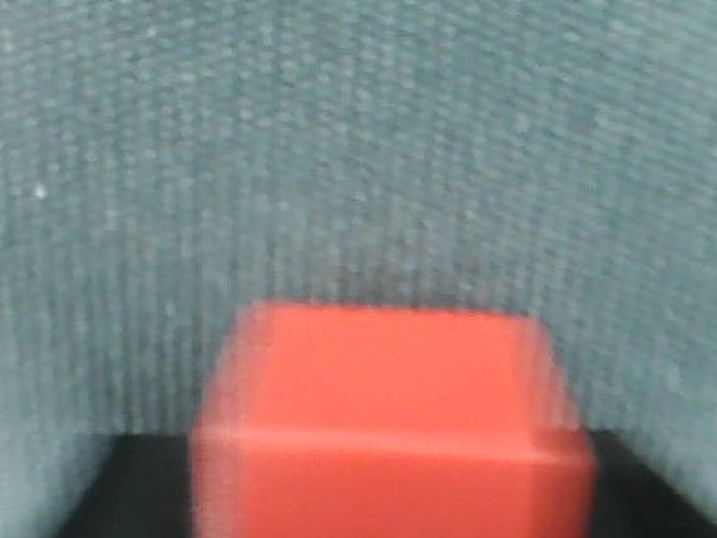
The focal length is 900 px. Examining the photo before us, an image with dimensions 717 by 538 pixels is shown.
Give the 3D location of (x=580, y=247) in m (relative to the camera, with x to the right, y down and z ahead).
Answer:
(0.027, -0.003, 0.112)

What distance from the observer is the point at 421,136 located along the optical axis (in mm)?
107

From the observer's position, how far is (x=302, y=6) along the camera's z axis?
0.102 meters

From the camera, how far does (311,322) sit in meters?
0.109

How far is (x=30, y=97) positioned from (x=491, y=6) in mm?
54

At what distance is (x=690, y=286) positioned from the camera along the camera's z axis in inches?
4.47

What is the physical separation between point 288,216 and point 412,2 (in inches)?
1.15

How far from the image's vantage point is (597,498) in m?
0.094

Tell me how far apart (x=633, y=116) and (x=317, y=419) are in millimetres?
52

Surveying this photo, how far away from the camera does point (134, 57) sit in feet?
0.341

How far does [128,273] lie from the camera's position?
0.371ft

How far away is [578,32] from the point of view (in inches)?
4.05

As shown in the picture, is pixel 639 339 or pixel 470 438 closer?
pixel 470 438

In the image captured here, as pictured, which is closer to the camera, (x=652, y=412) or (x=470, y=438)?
(x=470, y=438)

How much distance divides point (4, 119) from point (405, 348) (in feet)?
0.178

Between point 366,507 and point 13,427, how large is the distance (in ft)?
0.193

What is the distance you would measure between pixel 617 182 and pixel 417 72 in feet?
0.090

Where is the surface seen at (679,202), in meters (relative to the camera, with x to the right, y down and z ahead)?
(0.039, -0.008, 0.110)

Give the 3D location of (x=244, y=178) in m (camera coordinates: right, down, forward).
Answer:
(-0.014, -0.011, 0.109)

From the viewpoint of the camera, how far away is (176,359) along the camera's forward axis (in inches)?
4.61
